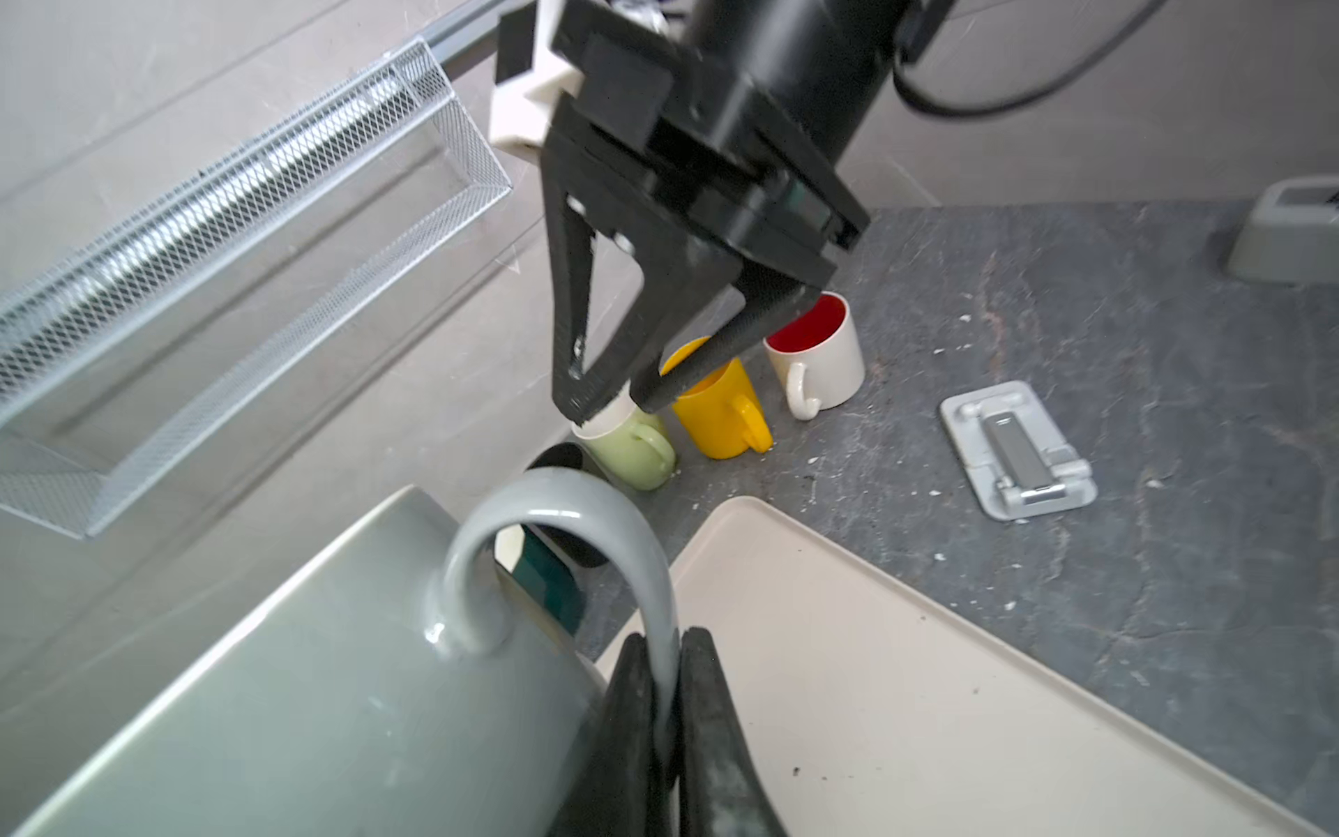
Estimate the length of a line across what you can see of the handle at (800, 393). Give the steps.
True span ~ 5.1 cm
Edges: (789, 365), (810, 419)
Span in pixels = sqrt((810 - 789)**2 + (419 - 365)**2) = 58 px
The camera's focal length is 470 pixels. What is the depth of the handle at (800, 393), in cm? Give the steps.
Distance from the camera = focal length * true span / span in pixels = 470 * 5.1 / 58 = 41.3 cm
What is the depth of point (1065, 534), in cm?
31.2
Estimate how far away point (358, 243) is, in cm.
50.3
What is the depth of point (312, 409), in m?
0.512
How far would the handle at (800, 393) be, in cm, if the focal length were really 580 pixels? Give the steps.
Distance from the camera = focal length * true span / span in pixels = 580 * 5.1 / 58 = 51.0 cm
